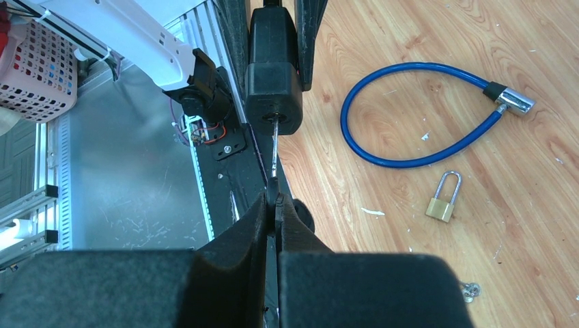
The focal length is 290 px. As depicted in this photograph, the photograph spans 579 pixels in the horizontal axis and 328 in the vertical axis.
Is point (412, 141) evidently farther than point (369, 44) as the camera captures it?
No

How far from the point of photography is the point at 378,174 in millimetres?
448

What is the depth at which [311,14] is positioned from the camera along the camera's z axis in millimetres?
135

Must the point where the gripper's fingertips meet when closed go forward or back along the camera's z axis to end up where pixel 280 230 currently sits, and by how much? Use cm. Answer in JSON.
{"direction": "back", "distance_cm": 5.3}

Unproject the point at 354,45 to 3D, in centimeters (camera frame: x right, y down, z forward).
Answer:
(12.2, -20.9, 52.4)

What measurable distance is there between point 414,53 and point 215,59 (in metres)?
0.40

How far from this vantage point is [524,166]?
1.263 feet

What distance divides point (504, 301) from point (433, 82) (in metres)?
0.31

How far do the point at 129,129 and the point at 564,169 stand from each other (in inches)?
30.56

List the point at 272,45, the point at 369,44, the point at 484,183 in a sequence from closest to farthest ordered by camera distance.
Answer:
the point at 272,45, the point at 484,183, the point at 369,44

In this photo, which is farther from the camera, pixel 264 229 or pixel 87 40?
pixel 87 40

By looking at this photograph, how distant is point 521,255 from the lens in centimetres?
36.0

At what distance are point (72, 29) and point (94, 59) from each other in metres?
0.14

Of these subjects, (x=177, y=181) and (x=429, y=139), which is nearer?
(x=429, y=139)

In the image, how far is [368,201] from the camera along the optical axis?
442 millimetres

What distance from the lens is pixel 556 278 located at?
343 mm

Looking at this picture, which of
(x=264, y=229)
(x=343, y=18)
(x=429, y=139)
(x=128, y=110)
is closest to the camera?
(x=264, y=229)

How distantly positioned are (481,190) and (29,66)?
911mm

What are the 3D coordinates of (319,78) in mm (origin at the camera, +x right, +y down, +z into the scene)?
(60, -152, 530)

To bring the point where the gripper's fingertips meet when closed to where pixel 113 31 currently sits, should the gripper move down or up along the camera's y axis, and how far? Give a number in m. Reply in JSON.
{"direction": "up", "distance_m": 0.172}

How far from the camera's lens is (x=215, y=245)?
0.271ft

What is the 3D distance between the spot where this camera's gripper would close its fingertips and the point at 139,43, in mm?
324

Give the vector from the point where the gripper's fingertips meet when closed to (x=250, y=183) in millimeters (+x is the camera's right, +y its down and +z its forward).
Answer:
(-57, 18, 370)

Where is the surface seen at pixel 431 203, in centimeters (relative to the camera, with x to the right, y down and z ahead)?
(19.8, 5.6, 40.1)

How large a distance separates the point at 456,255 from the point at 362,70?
321 mm

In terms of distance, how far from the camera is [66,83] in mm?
730

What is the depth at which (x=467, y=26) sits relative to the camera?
18.18 inches
